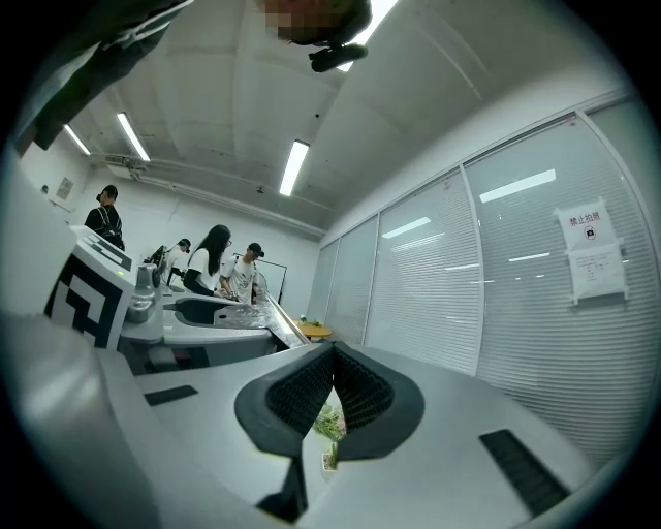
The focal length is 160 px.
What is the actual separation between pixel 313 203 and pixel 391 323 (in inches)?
101.20

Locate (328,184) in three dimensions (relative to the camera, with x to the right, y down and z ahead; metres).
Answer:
(-0.075, -1.755, 3.136)

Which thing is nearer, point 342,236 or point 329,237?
point 342,236

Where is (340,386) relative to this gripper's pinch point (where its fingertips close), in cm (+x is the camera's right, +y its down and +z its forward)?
(1.3, 3.5, -1.1)

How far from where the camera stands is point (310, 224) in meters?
3.650

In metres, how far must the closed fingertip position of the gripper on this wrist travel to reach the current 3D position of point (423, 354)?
1.223

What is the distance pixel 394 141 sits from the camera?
1903 millimetres

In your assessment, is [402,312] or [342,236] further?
[342,236]

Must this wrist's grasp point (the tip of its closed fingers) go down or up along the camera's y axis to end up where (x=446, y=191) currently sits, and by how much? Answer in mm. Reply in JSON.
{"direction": "up", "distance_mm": 683}

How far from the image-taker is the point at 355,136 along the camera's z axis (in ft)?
6.593

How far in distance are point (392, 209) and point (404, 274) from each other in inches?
32.07

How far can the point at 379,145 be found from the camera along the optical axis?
204.4 cm

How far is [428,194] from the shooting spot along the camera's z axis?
1259mm

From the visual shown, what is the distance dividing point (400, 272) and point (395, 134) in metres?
2.051

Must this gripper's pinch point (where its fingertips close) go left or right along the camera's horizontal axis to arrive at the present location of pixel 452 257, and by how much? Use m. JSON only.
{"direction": "right", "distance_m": 0.870}

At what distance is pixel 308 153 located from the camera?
2.470 meters

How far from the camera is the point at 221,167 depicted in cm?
287.3

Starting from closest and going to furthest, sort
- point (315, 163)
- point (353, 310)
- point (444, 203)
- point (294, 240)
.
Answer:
point (444, 203) → point (353, 310) → point (315, 163) → point (294, 240)

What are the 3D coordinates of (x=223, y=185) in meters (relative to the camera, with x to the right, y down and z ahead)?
(-2.503, -1.847, 2.922)

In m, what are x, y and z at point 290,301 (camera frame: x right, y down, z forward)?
(-0.920, 0.787, 3.329)

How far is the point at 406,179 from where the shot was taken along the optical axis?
1.558m

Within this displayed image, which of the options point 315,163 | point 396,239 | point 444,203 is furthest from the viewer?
point 315,163

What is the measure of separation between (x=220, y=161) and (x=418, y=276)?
14.212 feet

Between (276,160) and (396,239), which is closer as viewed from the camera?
(396,239)

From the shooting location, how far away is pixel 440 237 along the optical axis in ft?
3.538

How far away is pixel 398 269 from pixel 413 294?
12.36 inches

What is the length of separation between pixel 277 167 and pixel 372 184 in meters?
2.062
